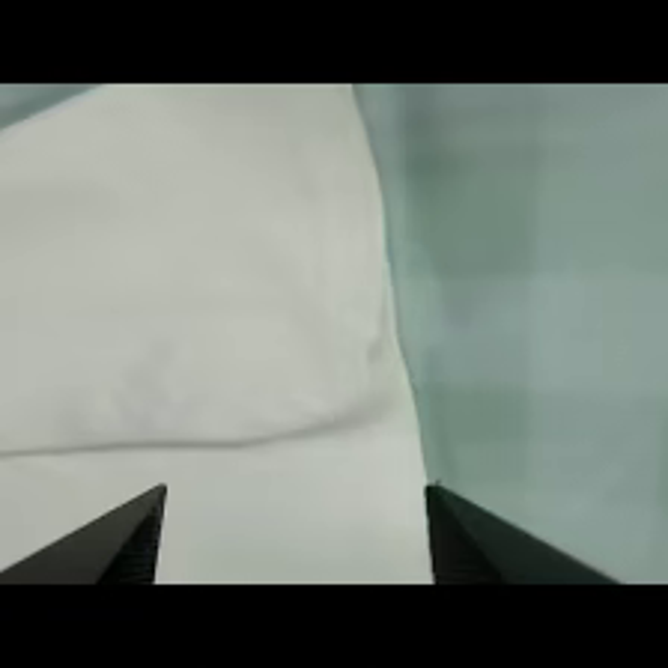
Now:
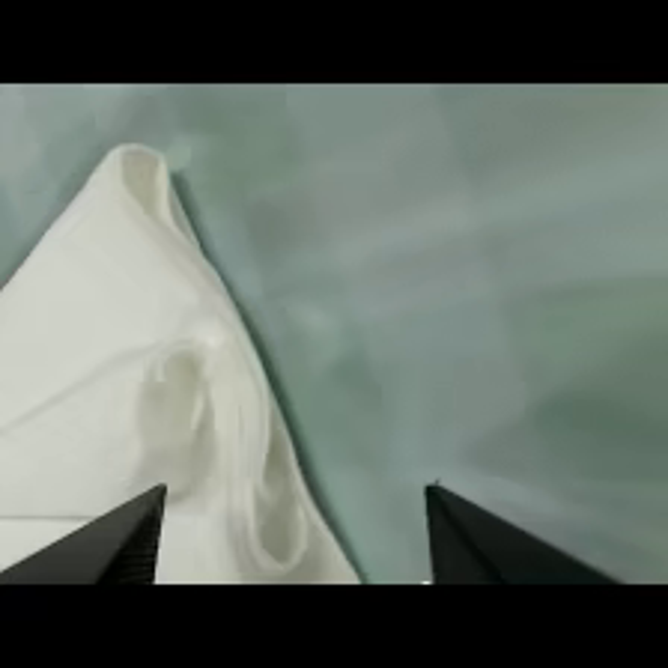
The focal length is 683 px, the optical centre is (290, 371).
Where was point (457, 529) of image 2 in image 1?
on the gripper
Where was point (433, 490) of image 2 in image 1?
on the gripper
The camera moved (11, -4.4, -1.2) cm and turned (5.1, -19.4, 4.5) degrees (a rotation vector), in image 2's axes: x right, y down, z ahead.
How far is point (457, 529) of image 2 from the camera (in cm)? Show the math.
Match in image 1: it moves with the camera, so can't triangulate
Depth by eye ≈ 16.8 cm
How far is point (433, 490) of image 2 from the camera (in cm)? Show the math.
Match in image 1: it moves with the camera, so can't triangulate
Depth by eye ≈ 19.0 cm
